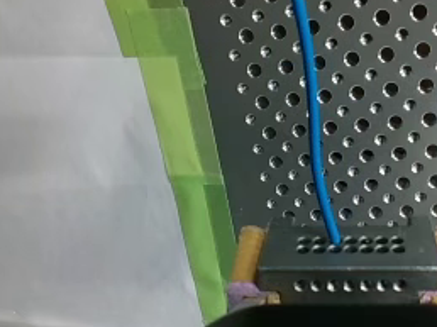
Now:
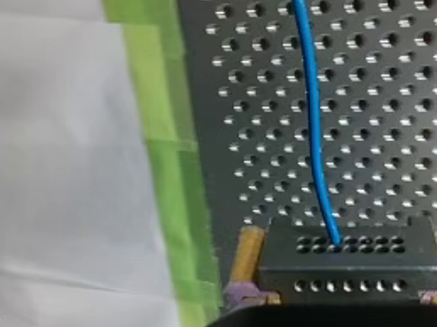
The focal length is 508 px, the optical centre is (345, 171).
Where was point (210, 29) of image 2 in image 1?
[232, 55]
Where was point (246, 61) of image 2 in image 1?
[272, 86]
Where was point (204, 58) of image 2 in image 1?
[227, 86]
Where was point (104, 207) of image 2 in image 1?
[130, 250]
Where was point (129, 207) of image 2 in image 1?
[156, 248]
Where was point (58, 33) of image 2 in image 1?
[74, 73]
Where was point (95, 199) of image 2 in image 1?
[121, 242]
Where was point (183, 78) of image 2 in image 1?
[206, 109]
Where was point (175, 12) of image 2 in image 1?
[193, 41]
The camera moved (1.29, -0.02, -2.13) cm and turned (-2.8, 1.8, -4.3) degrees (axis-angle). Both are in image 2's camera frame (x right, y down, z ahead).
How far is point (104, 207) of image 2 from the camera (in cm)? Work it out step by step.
Same point in image 1: (130, 250)
Lens distortion: small
Corrected for the turn = (130, 250) rotated by (2.8, -1.8, 4.3) degrees = (108, 209)
Shift in x = 108 − 104 = 4 px, too small to triangulate
Depth by eye ≈ 41.5 cm
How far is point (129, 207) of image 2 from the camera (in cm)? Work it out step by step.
Same point in image 1: (156, 248)
Lens distortion: small
Corrected for the turn = (156, 248) rotated by (2.8, -1.8, 4.3) degrees = (134, 209)
Shift in x = 134 − 129 = 5 px, too small to triangulate
Depth by eye ≈ 40.6 cm
